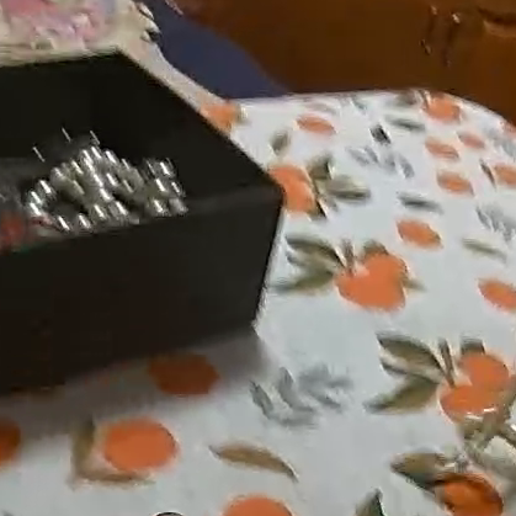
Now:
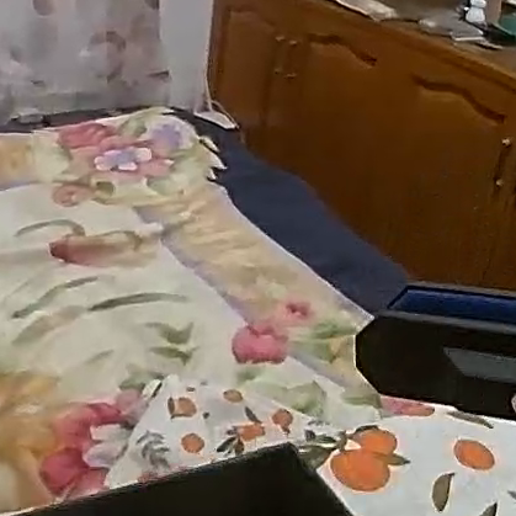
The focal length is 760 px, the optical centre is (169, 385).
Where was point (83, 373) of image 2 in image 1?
hidden
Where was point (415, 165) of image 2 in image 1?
[349, 37]
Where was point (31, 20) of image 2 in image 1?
out of view
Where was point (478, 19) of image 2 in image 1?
out of view
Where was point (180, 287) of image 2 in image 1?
hidden
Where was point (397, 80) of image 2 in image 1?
out of view
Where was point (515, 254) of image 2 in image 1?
hidden
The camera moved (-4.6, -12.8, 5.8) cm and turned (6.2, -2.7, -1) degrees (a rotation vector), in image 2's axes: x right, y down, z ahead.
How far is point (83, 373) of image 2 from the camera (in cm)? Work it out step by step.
In image 1: hidden, so can't triangulate
Depth ≈ 81.1 cm
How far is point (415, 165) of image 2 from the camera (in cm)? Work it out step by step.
In image 1: (349, 37)
Lens distortion: too large to triangulate
Depth ≈ 156.2 cm
